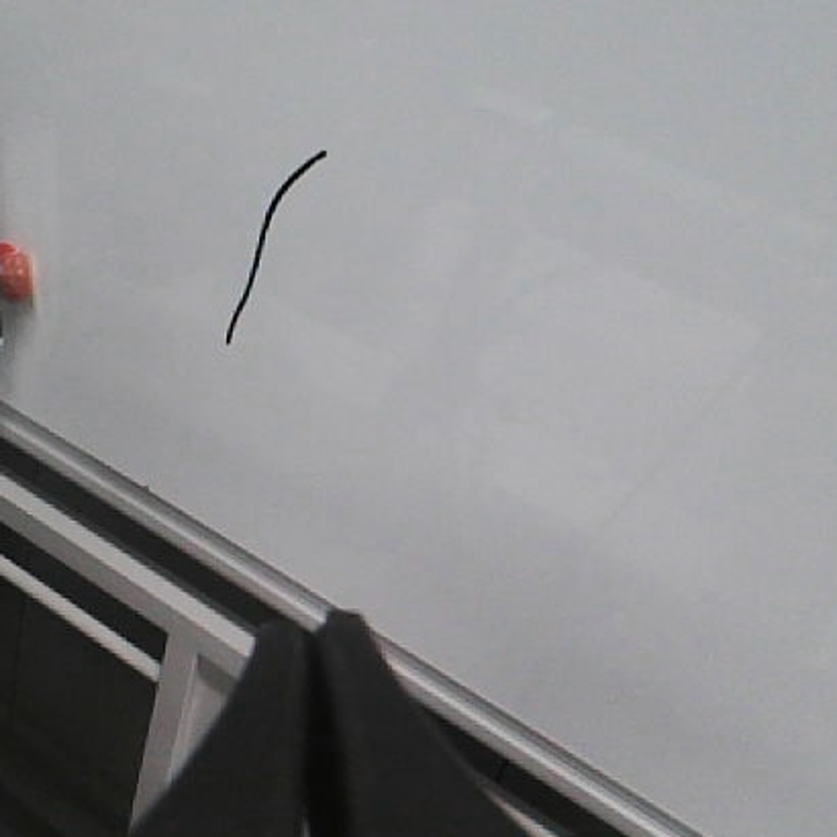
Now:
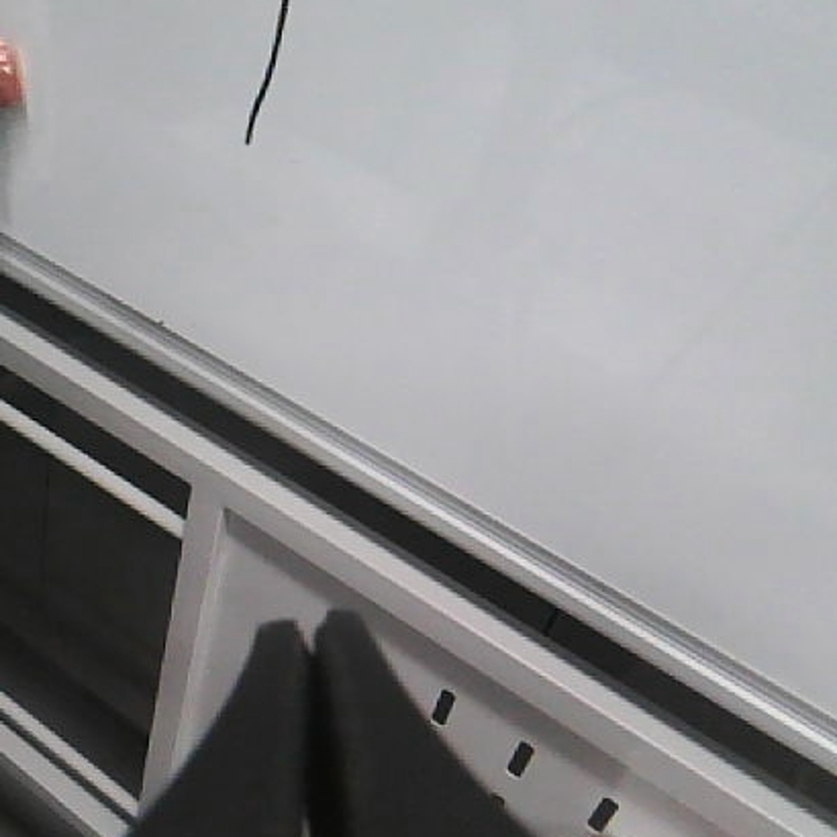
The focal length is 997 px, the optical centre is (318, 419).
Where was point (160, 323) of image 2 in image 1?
[145, 488]
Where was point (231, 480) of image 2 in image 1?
[204, 629]
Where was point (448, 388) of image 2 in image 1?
[398, 557]
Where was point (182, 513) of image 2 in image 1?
[158, 659]
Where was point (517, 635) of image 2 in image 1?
hidden
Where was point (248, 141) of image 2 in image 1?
[228, 342]
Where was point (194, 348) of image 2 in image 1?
[175, 511]
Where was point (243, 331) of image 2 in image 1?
[220, 499]
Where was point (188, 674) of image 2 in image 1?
hidden
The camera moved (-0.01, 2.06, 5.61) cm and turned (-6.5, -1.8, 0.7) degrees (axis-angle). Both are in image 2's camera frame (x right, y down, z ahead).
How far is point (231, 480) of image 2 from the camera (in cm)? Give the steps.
Same point in image 1: (204, 629)
Lens distortion: small
Without the rotation = (204, 629) rotated by (6.5, 1.8, -0.7) degrees = (239, 514)
Shift in y = 514 - 480 = 34 px
Pixels from centre = 514 - 419 = 95 px
Depth = (focal length · move down - pixels from centre · move ahead) / shift = (997 · 2.06 - 95 · 5.61) / 34 = (2053.82 - 532.95) / 34 = 1520.87 / 34 = 44.7 cm
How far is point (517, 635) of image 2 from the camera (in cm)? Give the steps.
Same point in image 1: hidden, so can't triangulate
Depth by eye ≈ 41.0 cm
